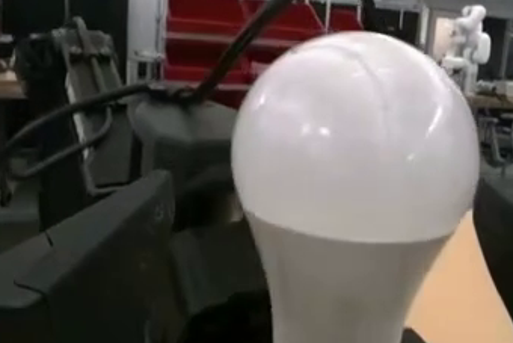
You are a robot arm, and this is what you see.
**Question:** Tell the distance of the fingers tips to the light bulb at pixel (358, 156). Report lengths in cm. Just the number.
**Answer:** 1.3

